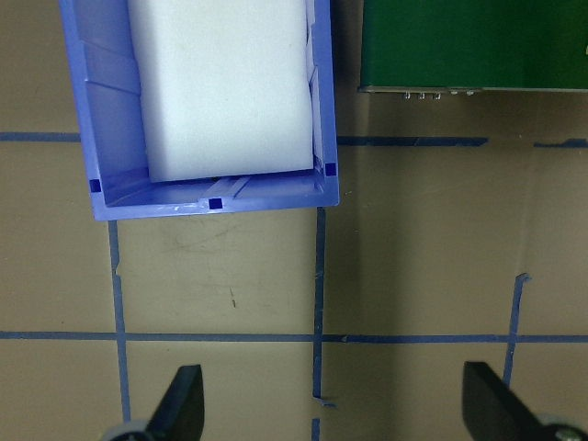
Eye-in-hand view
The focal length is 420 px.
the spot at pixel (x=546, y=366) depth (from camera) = 0.529m
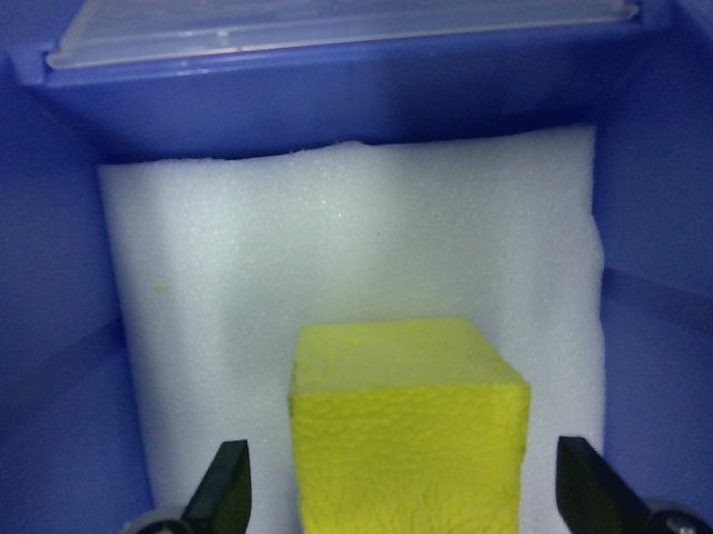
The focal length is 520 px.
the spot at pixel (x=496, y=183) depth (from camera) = 0.191m
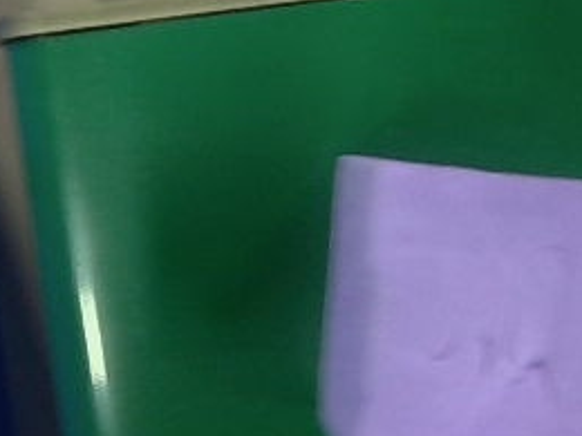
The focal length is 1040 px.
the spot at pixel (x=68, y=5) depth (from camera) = 0.311m
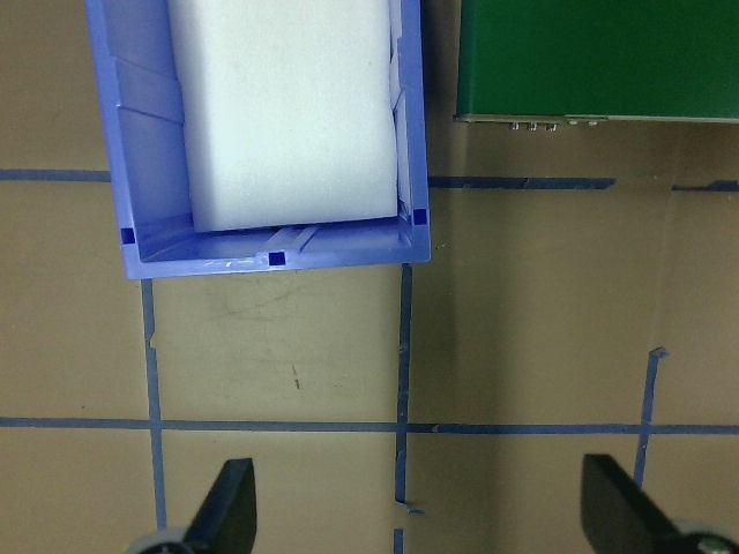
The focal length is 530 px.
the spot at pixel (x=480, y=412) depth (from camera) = 0.522m
